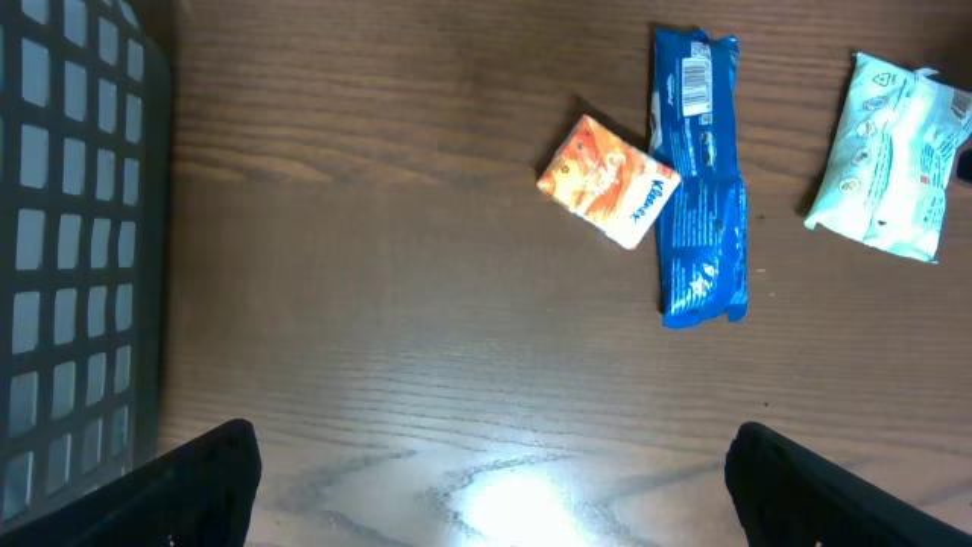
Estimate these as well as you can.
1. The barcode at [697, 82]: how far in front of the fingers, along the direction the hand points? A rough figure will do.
Roughly 25 cm.
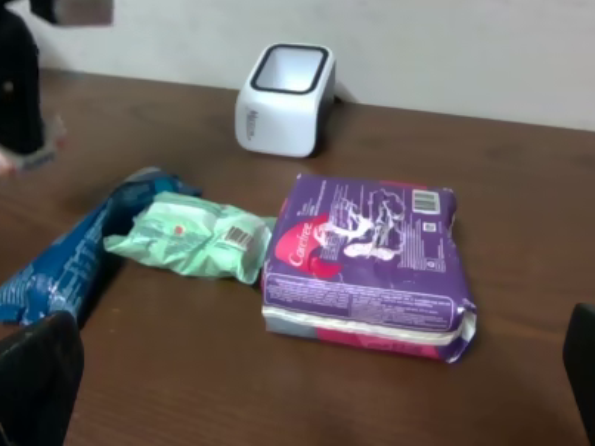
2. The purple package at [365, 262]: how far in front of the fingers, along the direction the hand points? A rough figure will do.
Roughly 16 cm.
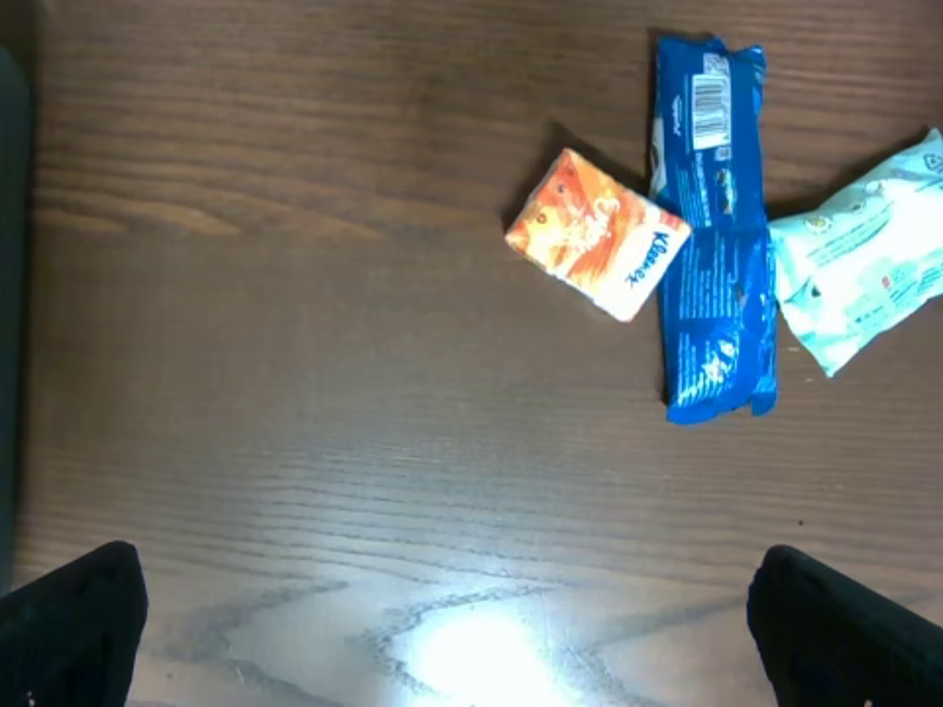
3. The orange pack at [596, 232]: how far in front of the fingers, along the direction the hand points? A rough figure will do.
Roughly 22 cm.
